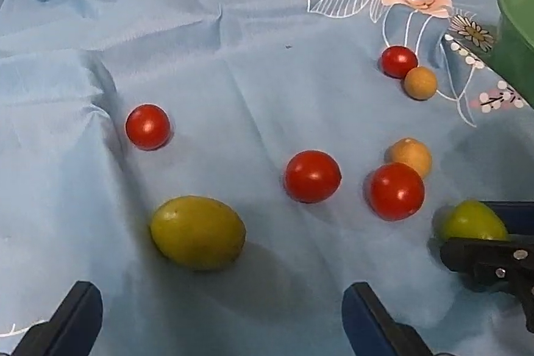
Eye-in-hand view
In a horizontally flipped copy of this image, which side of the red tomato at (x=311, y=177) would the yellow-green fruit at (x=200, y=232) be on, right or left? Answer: right
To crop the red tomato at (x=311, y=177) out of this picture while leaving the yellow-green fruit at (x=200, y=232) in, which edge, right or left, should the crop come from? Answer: right
